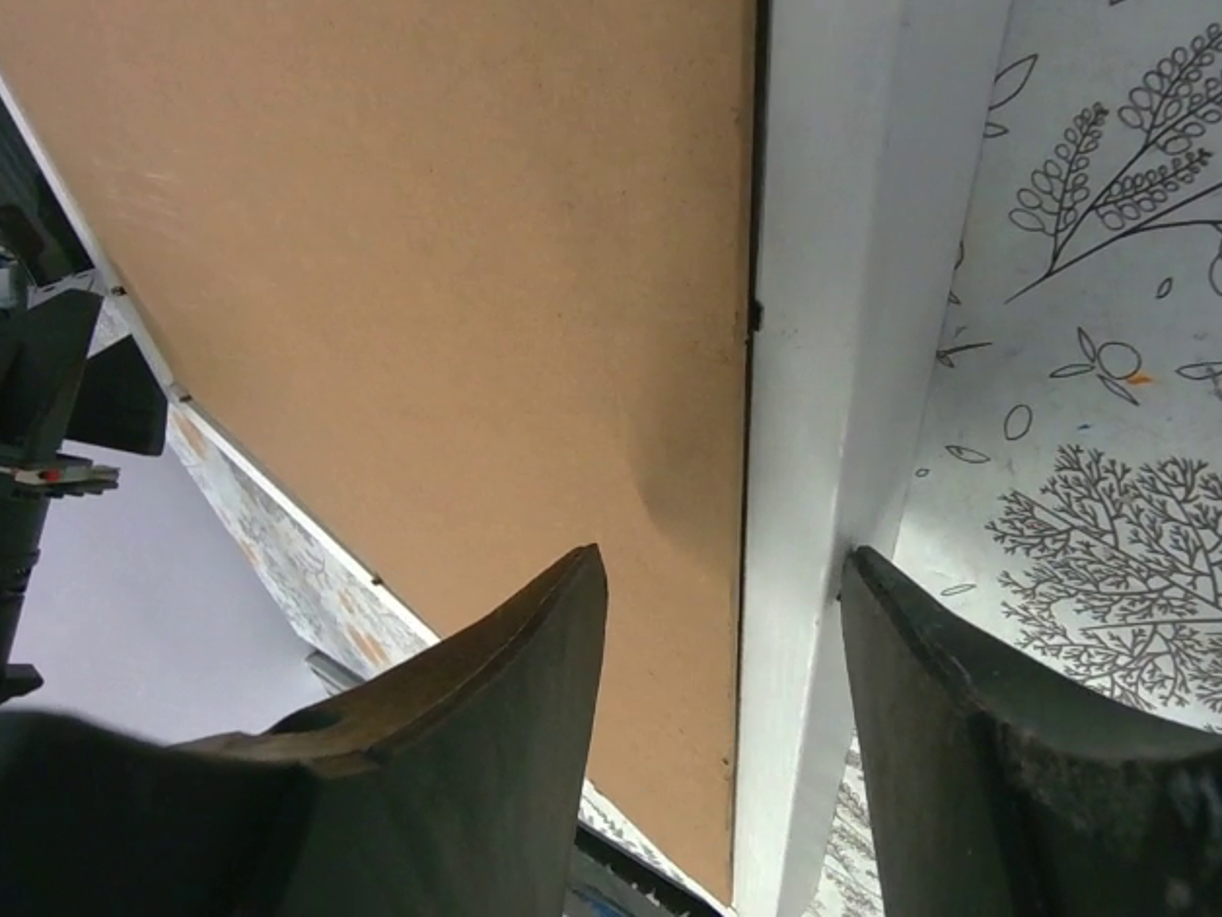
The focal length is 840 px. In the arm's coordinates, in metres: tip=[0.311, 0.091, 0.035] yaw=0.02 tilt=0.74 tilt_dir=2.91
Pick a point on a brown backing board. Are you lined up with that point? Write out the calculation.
Brown backing board: at (405, 176)
Going straight down, the gripper lands at: (740, 546)
Error right in the picture ≈ -0.089 m
Error up in the picture ≈ 0.046 m
Picture right, in the arm's axes = (cos(yaw), sin(yaw)) = (cos(0.02), sin(0.02)) = (1.000, 0.020)
Picture up, in the arm's axes = (-sin(yaw), cos(yaw)) = (-0.020, 1.000)
Move = error right · picture right + error up · picture up = -0.089 · (1.000, 0.020) + 0.046 · (-0.020, 1.000) = (-0.090, 0.044) m
New position = tip + move = (0.311, 0.091) + (-0.090, 0.044) = (0.221, 0.135) m
Length of the move = √((-0.090)² + 0.044²) = 0.100 m
Lined up (within 0.02 m)? 0.100 ≥ 0.02, so no
